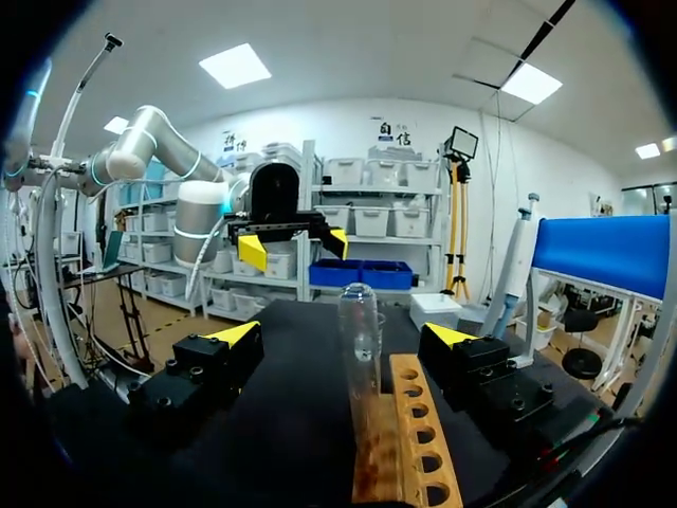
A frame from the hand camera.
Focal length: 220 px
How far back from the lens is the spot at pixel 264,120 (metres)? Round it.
2.41 m or so.
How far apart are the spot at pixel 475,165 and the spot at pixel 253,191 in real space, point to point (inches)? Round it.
I get 105 in.
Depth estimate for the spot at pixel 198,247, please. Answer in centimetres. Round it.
Around 36 cm.
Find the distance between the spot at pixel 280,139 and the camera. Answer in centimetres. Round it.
Depth: 239 cm.
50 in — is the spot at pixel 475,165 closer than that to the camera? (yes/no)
No.
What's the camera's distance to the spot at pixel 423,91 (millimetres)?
About 1979 mm from the camera.
